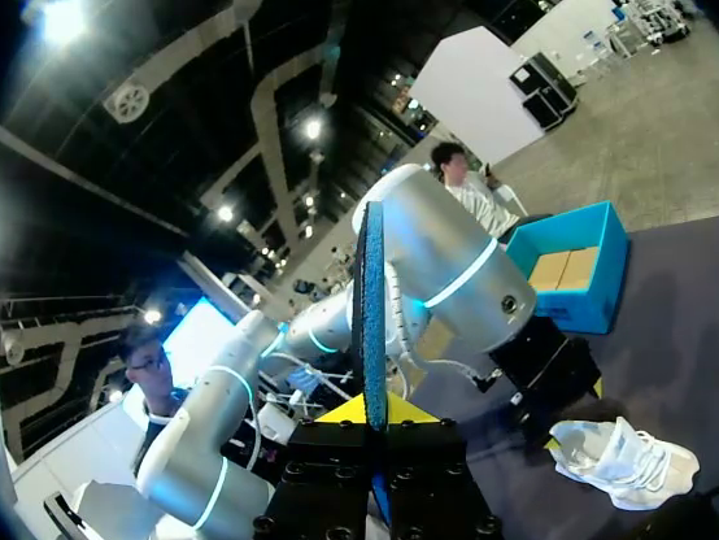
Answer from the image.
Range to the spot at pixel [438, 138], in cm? approx. 633.8 centimeters
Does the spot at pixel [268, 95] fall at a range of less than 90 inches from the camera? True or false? false
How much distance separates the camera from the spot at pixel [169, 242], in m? approx. 5.267 meters
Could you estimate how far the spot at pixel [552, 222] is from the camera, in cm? approx. 65.5 centimeters
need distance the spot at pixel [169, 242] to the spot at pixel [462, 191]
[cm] approx. 624.9 centimeters
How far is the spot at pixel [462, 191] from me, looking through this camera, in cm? approx. 175.5 centimeters
